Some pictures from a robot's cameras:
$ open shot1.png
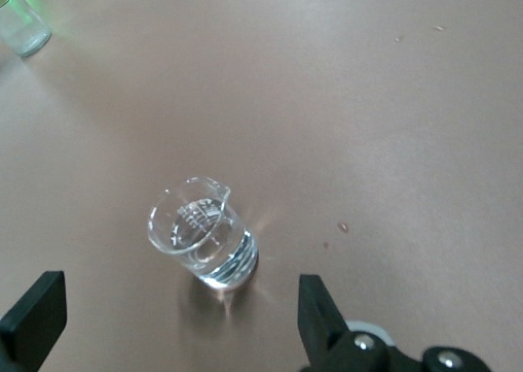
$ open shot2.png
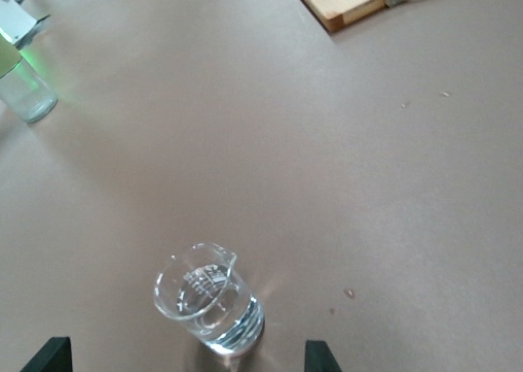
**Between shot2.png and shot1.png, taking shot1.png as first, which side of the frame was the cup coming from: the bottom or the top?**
the top

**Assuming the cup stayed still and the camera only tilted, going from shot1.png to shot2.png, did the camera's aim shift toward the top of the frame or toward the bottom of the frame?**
toward the top of the frame

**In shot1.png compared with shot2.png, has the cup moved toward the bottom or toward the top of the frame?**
toward the top

